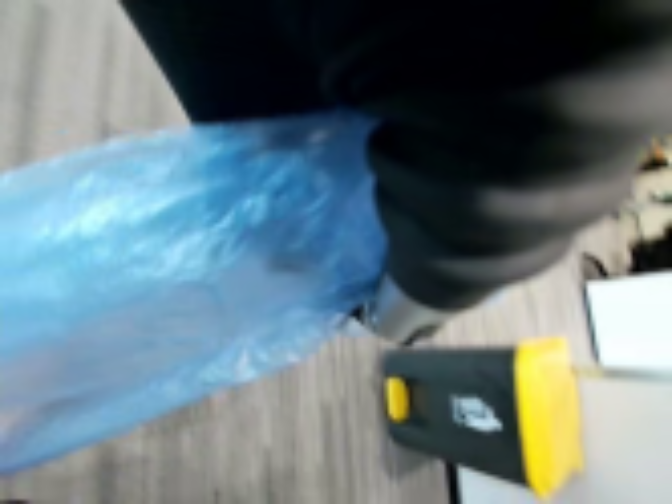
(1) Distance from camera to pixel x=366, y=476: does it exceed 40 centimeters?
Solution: Yes.
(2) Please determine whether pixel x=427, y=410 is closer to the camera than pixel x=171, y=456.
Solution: No.
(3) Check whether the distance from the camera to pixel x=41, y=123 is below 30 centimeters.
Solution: No.
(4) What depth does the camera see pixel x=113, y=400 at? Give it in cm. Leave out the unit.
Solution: 12.0
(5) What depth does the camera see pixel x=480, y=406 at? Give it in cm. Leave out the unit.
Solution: 81.2
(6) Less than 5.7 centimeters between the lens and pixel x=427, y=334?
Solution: No.
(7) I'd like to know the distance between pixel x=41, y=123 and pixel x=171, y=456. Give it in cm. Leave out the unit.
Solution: 61.6
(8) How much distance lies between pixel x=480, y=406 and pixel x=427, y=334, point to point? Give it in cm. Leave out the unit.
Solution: 83.0
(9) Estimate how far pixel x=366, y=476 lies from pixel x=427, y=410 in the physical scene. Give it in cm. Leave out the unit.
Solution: 23.5
